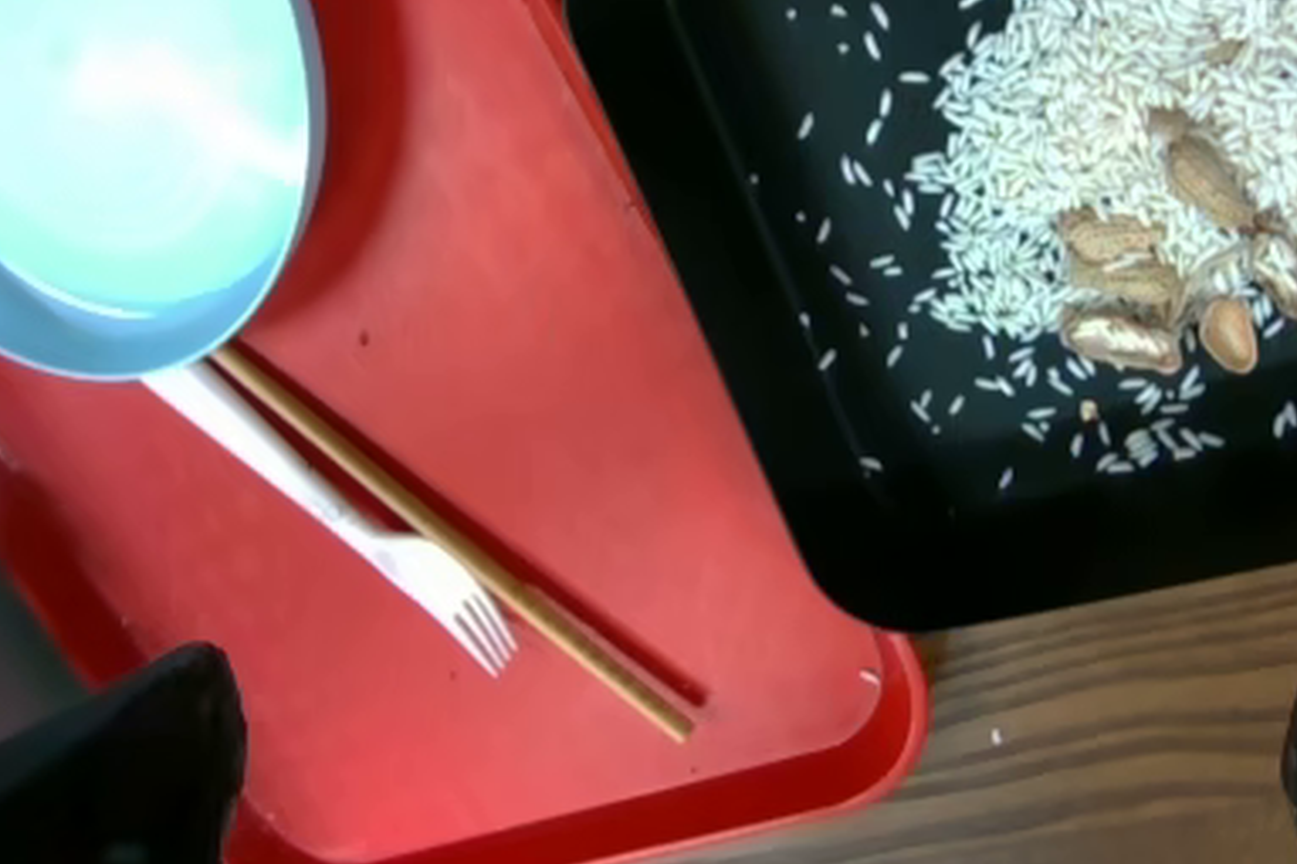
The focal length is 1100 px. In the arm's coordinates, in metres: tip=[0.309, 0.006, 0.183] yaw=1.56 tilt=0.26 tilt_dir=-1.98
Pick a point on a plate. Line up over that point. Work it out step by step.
Plate: pixel (45, 18)
Where the gripper would land: (949, 197)
Offset right in the image ≈ -0.262 m
Offset up in the image ≈ 0.037 m
Image right, in the arm's axes = (cos(yaw), sin(yaw)) = (cos(1.56), sin(1.56)) = (0.011, 1.000)
Image up, in the arm's axes = (-sin(yaw), cos(yaw)) = (-1.000, 0.011)
Move = offset right * image right + offset up * image up = -0.262 * (0.011, 1.000) + 0.037 * (-1.000, 0.011) = (-0.040, -0.262) m
Goal = tip + move = (0.309, 0.006) + (-0.040, -0.262) = (0.269, -0.256) m
Distance to move = sqrt((-0.040)^2 + (-0.262)^2) = 0.265 m
Lined up before the move (within 0.02 m)? 0.265 >= 0.02, so no
